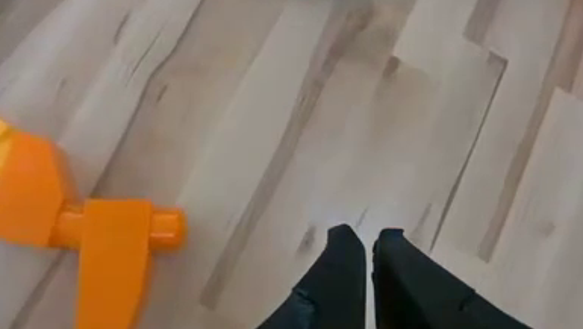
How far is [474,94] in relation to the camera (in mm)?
371

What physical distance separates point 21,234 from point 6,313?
0.06m

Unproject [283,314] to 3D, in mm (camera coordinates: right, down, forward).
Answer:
(-1, 21, 68)

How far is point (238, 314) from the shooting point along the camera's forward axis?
0.33 m

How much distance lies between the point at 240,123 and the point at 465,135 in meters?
0.17

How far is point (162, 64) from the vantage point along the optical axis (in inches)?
13.91

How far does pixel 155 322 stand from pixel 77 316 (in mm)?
49

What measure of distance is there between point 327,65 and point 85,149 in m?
0.18

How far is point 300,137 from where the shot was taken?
1.157 ft

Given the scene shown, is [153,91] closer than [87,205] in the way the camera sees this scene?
No

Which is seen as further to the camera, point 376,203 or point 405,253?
point 376,203

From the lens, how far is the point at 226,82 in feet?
1.17

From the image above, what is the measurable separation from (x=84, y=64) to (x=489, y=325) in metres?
0.34

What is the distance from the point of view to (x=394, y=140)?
35.9 cm

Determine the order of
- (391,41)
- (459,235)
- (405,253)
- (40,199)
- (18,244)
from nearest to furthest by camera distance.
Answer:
(405,253) < (40,199) < (18,244) < (459,235) < (391,41)

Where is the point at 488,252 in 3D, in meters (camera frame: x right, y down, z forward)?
(0.144, 0.064, 0.349)

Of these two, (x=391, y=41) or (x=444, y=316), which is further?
(x=391, y=41)

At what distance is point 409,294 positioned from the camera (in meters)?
0.07

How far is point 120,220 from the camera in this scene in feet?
0.98

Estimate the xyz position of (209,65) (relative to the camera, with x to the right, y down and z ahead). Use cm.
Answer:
(-5.8, -7.1, 35.6)

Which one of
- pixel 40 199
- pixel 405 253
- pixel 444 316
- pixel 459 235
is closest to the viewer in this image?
pixel 444 316

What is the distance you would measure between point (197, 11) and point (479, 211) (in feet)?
0.83

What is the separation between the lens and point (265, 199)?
34.2cm
